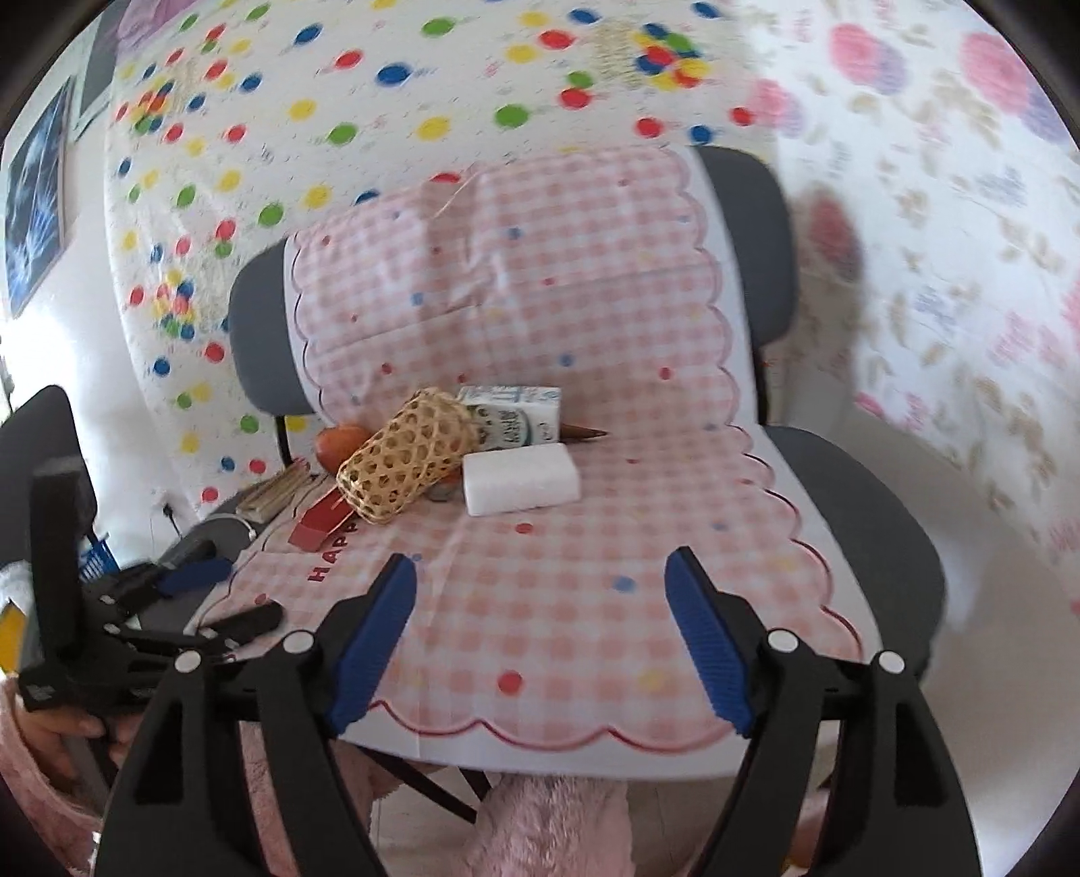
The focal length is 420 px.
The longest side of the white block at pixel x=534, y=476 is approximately 10 cm.
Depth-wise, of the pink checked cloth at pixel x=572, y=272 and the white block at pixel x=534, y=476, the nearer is the white block.
